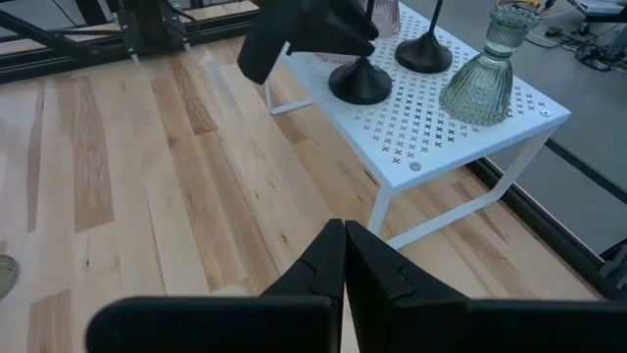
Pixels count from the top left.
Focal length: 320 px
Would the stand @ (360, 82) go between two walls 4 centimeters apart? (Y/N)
N.

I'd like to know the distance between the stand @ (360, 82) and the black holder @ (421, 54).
My estimate is 10.4 centimeters.

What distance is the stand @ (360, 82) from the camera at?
Close to 33.0 centimeters.

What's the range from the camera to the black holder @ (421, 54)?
It's about 37.5 centimeters away.

